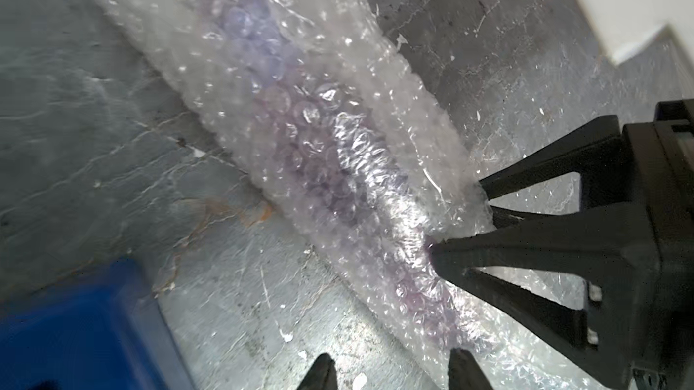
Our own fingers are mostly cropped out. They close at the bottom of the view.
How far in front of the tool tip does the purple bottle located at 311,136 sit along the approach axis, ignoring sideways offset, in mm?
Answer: 66
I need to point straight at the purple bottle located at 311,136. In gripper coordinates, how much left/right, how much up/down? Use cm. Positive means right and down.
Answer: (-3.3, -4.5)
